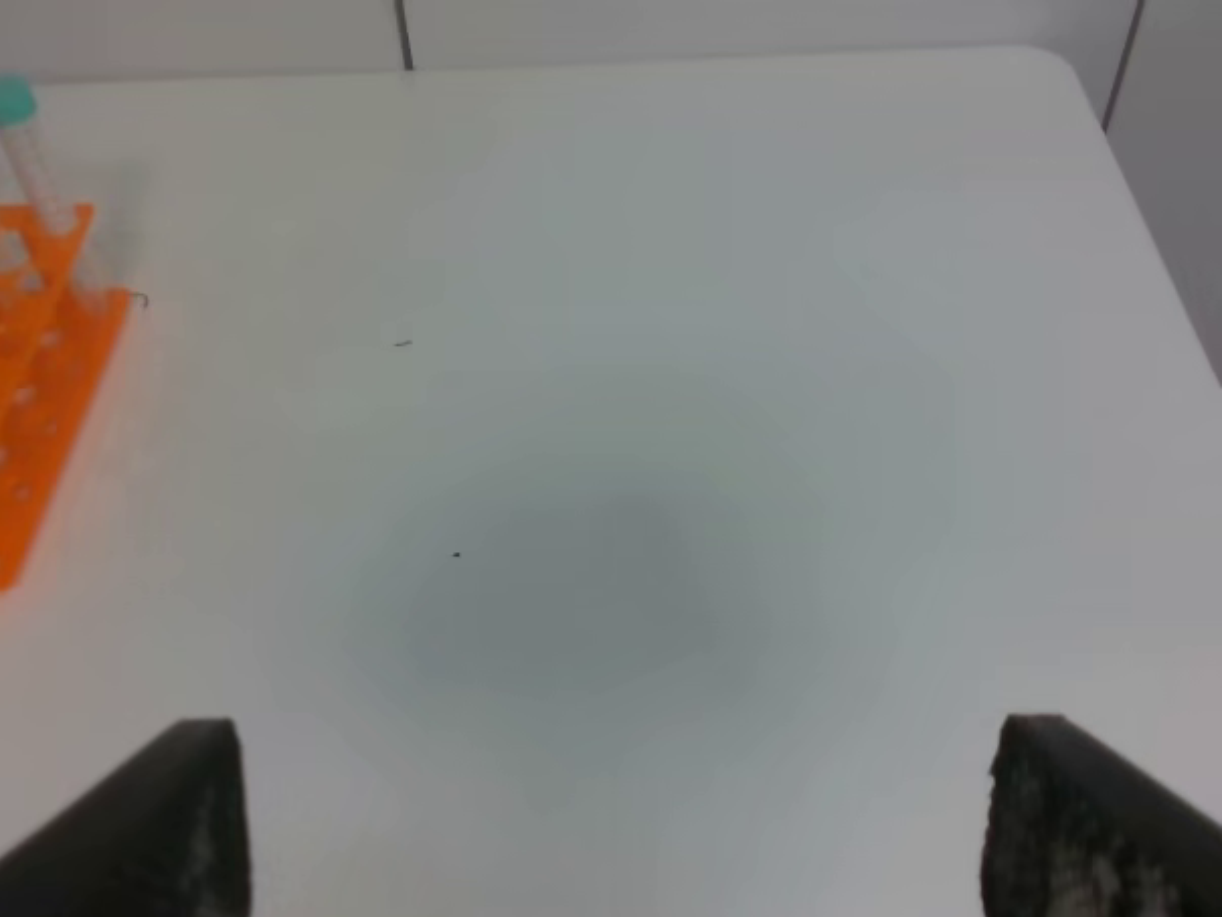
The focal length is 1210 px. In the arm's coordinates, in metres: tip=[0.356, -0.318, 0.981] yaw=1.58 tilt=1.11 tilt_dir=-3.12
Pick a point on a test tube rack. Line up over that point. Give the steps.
Test tube rack: at (19, 349)
Going straight down, the gripper lands: below the image
Error right in the image ≈ -0.224 m
Error up in the image ≈ 0.308 m
Image right, in the arm's axes = (cos(yaw), sin(yaw)) = (cos(1.58), sin(1.58)) = (-0.009, 1.000)
Image up, in the arm's axes = (-sin(yaw), cos(yaw)) = (-1.000, -0.009)
Move = error right · image right + error up · image up = -0.224 · (-0.009, 1.000) + 0.308 · (-1.000, -0.009) = (-0.306, -0.227) m
New position = tip + move = (0.356, -0.318) + (-0.306, -0.227) = (0.050, -0.545) m
Length of the move = √((-0.306)² + (-0.227)²) = 0.381 m
Lined up before moving (within 0.02 m)? 0.381 ≥ 0.02, so no
